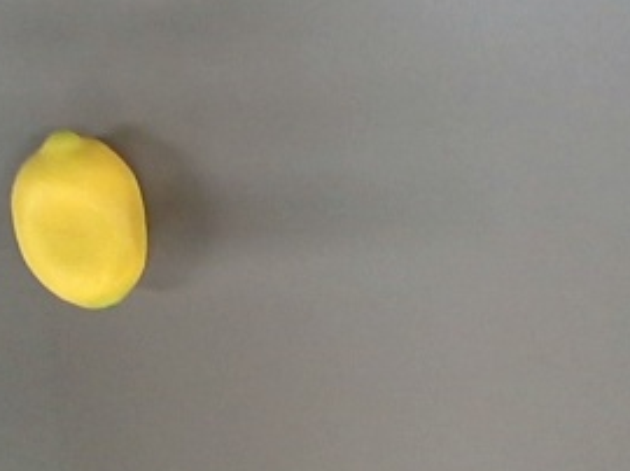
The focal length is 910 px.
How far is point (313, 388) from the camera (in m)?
0.51
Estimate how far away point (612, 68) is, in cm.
46.2
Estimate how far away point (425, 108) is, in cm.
46.7
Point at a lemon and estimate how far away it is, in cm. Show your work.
Position in the image: (73, 201)
Endpoints: (79, 136), (79, 304)
Span in pixels = 304 − 136 = 168 px
True span ≈ 8.3 cm
Depth = focal length × true span / span in pixels = 910 × 8.3 / 168 = 45.0 cm
